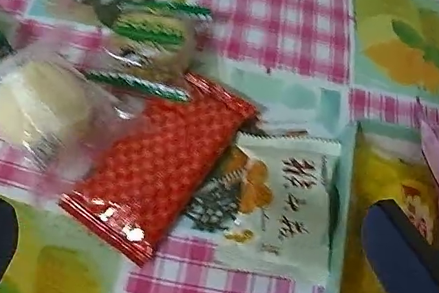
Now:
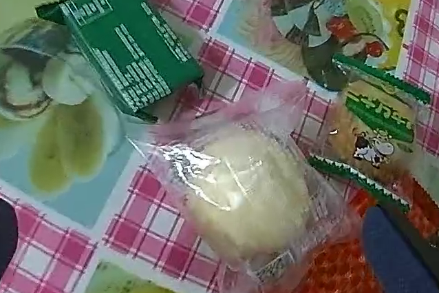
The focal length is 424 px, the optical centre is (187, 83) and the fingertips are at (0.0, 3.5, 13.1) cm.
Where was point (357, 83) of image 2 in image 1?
[129, 14]
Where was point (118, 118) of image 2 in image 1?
out of view
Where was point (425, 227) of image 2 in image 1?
[225, 116]
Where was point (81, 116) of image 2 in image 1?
out of view
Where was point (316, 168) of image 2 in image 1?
[95, 82]
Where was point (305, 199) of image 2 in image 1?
[78, 102]
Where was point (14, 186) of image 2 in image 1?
out of view
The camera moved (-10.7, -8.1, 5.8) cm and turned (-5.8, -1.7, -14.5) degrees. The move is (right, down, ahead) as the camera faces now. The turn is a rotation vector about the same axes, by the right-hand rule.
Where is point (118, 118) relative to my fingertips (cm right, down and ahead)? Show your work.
In image 1: out of view, so can't triangulate
Depth ≈ 21.1 cm
Right of the camera = (x − centre x) × depth ÷ focal length = (118 − 187) × 21.1 ÷ 424 = -3.4 cm
Down from the camera = (y − centre y) × depth ÷ focal length = (118 − 83) × 21.1 ÷ 424 = 1.7 cm
Offset = (right, down, depth) − fingertips = (-3.4, 1.7, 21.1) − (0.0, 3.5, 13.1) = (-3.4, -1.8, 8.0) cm
Between the fingers? no
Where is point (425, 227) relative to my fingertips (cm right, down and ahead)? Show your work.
In image 1: (225, 116)
Lens distortion: too large to triangulate
Depth ≈ 20.5 cm
Right of the camera ≈ 13.7 cm
Down from the camera ≈ 8.3 cm
Offset = (right, down, depth) − fingertips = (13.7, 8.3, 20.5) − (0.0, 3.5, 13.1) = (13.7, 4.8, 7.4) cm
Between the fingers? no
